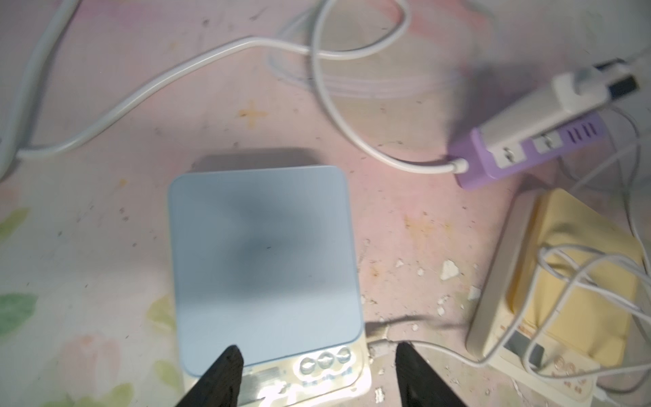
How far does the surface at column 458, row 279 lie from the point of view of this shot?
(1) 4.6 inches
(2) 8.8 inches
(2) 8.8 inches
How far does the surface at column 426, row 348 lie from the point of view of this shot?
(1) 13.8 inches
(2) 8.3 inches
(3) 5.0 inches
(2) 8.3 inches
How far does the surface at column 189, row 50 lie from the point of view of this shot?
(1) 7.4 inches
(2) 14.8 inches
(1) 7.4 inches
How far does the surface at column 546, row 93 lie from the point of view of this shot?
(1) 3.9 inches
(2) 6.4 inches
(2) 6.4 inches
How far does the surface at column 546, row 140 lie from the point of view of this shot?
(1) 4.8 inches
(2) 8.8 inches
(2) 8.8 inches
How far does the surface at column 435, row 349 lie from the point of view of this shot?
(1) 8.2 inches
(2) 15.2 inches
(3) 27.9 inches
(4) 51.2 inches
(1) 8.2 inches
